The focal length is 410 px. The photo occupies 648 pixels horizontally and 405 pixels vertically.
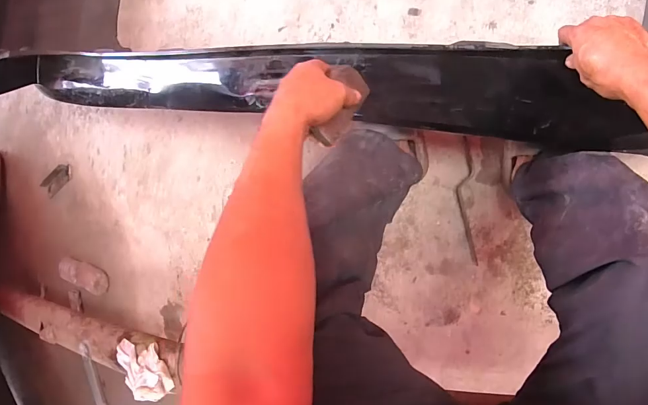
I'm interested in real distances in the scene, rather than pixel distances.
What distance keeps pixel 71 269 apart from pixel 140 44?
69.8cm

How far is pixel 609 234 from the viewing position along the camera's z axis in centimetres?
26.5

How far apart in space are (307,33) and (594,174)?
64.6 centimetres

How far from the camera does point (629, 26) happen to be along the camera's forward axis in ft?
0.95

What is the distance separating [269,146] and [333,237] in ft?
0.47

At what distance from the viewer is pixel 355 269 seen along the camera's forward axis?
45.5 centimetres

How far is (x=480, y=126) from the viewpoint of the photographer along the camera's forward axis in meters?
0.51

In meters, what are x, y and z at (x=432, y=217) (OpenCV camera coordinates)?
(0.203, 0.028, 0.740)

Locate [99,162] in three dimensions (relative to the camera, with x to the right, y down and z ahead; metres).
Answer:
(-0.695, -0.138, 1.098)

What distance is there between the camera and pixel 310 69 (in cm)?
41.3

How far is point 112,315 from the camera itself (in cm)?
111.2

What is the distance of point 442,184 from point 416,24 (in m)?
0.32

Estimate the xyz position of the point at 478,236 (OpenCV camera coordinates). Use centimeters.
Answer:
(28.7, 6.2, 71.2)

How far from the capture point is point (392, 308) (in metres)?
0.79

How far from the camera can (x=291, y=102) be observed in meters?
0.37

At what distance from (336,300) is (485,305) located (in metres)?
0.44

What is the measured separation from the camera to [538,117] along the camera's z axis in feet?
1.52
